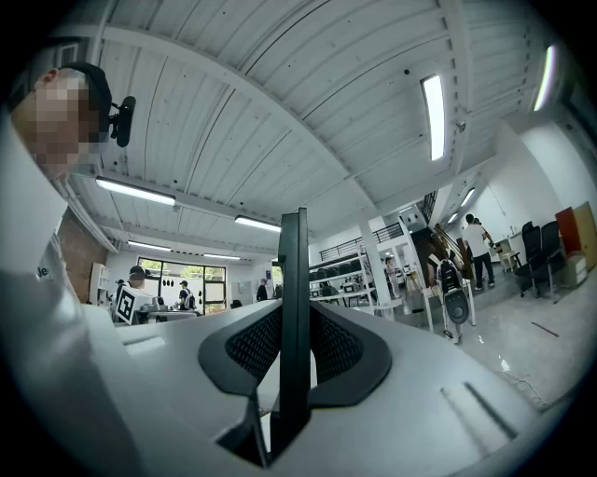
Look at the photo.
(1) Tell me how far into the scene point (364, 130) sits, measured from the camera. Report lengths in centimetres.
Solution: 143.0 cm
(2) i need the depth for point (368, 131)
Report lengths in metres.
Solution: 1.437 m
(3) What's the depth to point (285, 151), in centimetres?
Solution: 165.4 cm
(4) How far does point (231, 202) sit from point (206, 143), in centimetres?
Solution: 121.5 cm
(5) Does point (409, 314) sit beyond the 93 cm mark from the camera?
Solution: Yes
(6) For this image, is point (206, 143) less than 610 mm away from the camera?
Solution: No
